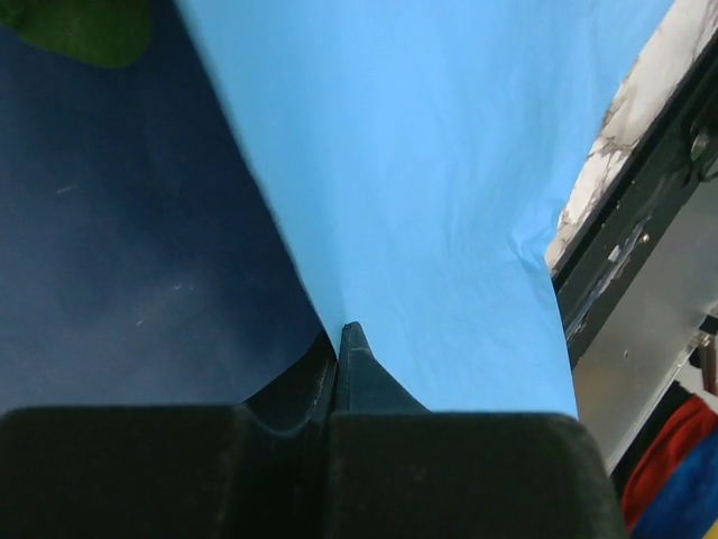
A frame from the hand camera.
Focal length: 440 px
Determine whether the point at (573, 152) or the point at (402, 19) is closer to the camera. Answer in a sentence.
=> Between the point at (573, 152) and the point at (402, 19), the one closer to the camera is the point at (402, 19).
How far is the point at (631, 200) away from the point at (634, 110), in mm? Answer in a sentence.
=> In the real scene, the point at (631, 200) and the point at (634, 110) are separated by 91 millimeters, point to point.
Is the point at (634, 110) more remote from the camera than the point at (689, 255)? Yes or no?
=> no
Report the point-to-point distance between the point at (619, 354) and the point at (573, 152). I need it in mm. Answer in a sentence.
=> From the point at (619, 354) to the point at (573, 152) it is 359 millimeters.
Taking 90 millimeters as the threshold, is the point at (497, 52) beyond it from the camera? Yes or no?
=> yes
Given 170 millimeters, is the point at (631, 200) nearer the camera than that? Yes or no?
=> no
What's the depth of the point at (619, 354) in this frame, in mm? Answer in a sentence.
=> The estimated depth of the point at (619, 354) from the camera is 541 millimeters.
